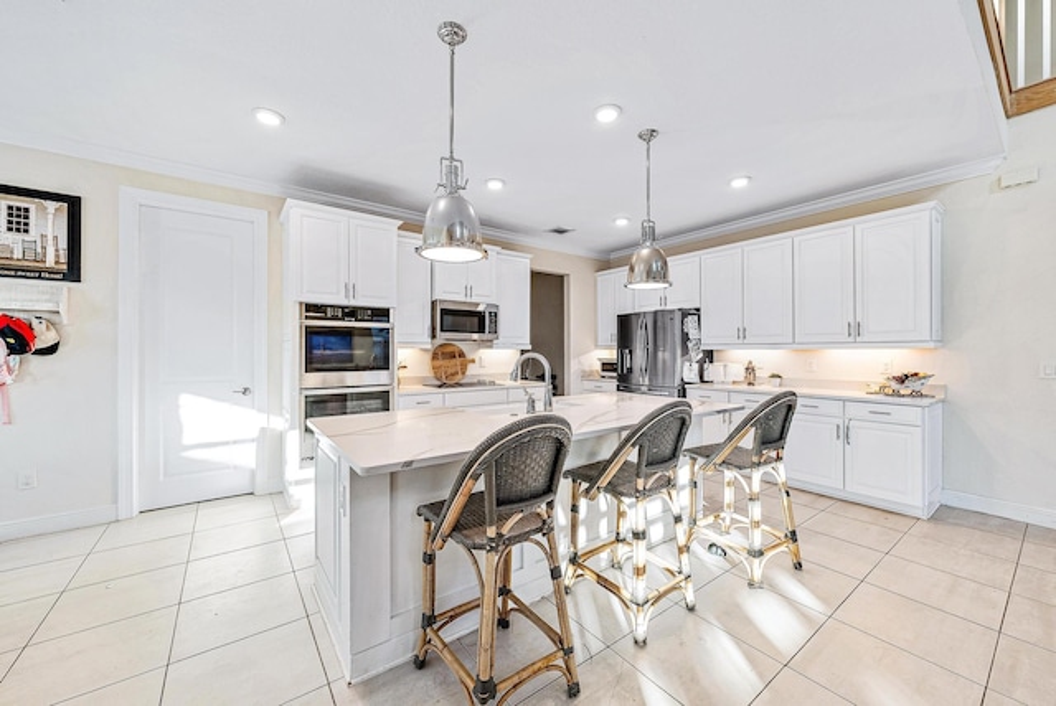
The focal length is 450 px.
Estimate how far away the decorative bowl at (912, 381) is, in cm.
353.5
